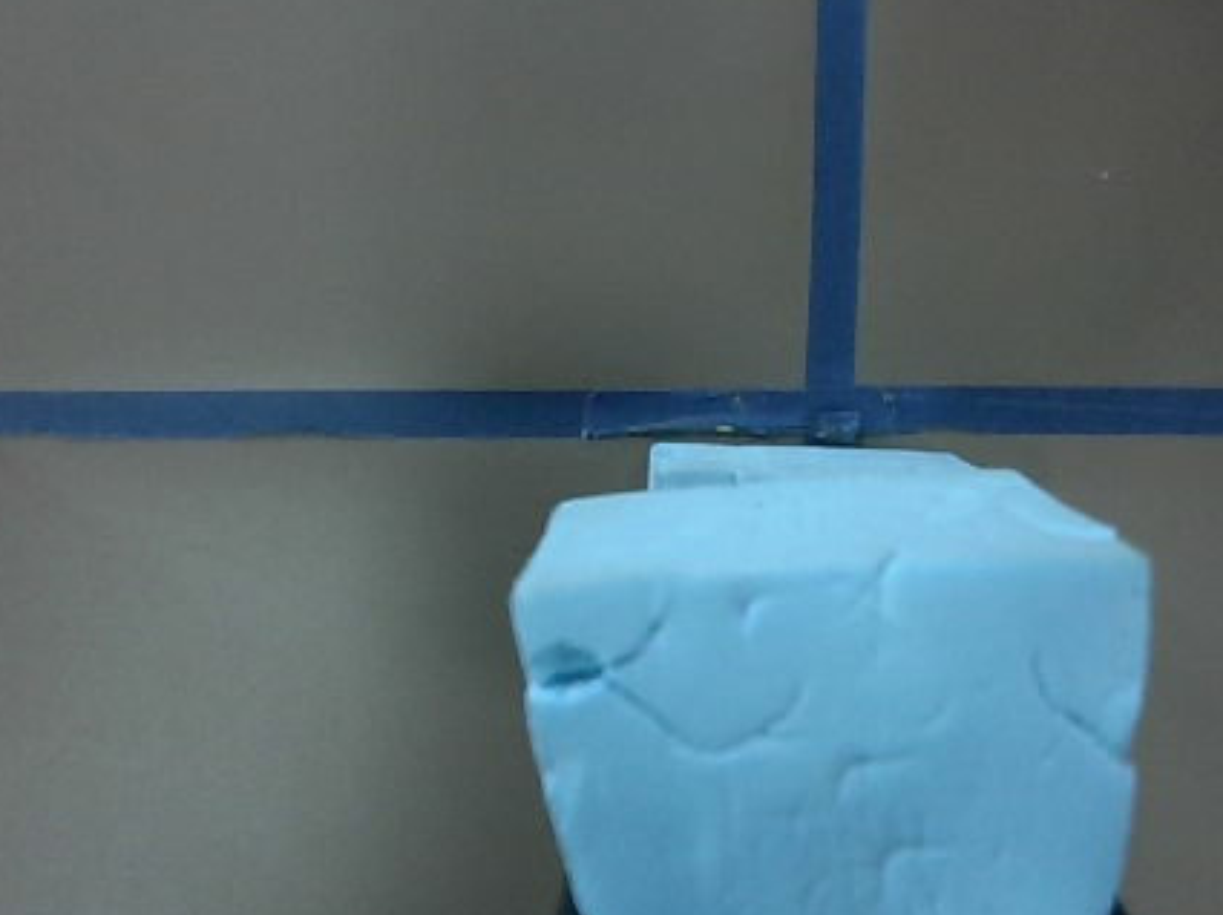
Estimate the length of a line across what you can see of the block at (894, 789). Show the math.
Actual size ≈ 5.9 cm
Edge pixels: (545, 789), (1132, 789)
Size in the image = 1132 - 545 = 587 px
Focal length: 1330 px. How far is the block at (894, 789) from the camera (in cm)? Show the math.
Depth = focal length · actual size / size in the image = 1330 · 5.9 / 587 = 13.4 cm
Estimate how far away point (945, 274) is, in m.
0.262
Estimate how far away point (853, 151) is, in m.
0.259
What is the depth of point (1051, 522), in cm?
13.8
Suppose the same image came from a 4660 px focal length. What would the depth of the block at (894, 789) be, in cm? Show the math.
Depth = focal length · actual size / size in the image = 4660 · 5.9 / 587 = 46.8 cm
